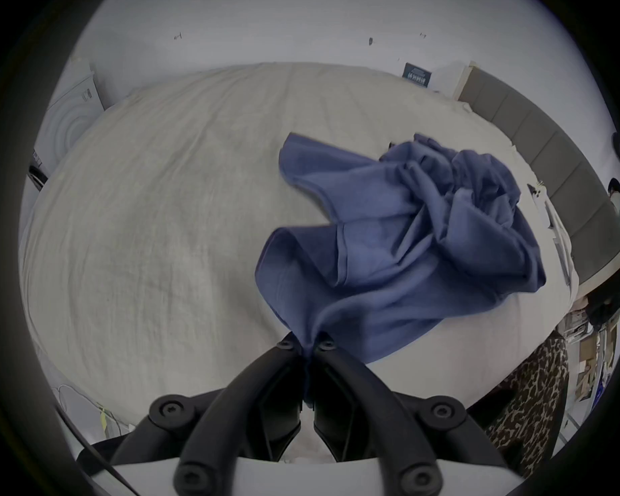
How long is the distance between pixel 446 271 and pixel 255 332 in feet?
0.575

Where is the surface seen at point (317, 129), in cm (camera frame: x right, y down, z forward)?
(1.1, -16.5, 23.3)

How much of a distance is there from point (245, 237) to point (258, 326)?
0.072 meters

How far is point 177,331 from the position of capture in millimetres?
111

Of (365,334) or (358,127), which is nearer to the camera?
(365,334)

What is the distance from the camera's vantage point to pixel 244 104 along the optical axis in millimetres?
263

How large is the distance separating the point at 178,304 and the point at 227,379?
0.067 meters

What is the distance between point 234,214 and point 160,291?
92 millimetres

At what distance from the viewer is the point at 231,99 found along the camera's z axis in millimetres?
274

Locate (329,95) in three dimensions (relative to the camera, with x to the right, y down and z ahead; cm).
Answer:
(4.2, -31.7, 31.1)

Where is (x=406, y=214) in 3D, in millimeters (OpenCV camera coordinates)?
(96, -34, 173)

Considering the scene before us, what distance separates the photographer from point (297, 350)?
0.277 ft

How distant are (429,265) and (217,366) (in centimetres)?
18.9

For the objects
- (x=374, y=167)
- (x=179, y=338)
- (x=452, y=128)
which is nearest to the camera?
(x=179, y=338)

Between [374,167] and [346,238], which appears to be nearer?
[346,238]

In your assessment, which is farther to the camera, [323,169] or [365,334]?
[323,169]

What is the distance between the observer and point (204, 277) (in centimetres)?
13.1

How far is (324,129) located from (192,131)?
0.198 meters

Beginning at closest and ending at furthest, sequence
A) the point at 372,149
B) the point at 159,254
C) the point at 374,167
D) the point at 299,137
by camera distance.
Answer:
the point at 159,254 < the point at 374,167 < the point at 299,137 < the point at 372,149

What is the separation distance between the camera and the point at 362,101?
12.36 inches

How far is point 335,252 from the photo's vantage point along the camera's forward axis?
0.142m

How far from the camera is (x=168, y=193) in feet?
0.533

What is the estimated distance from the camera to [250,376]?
62 millimetres
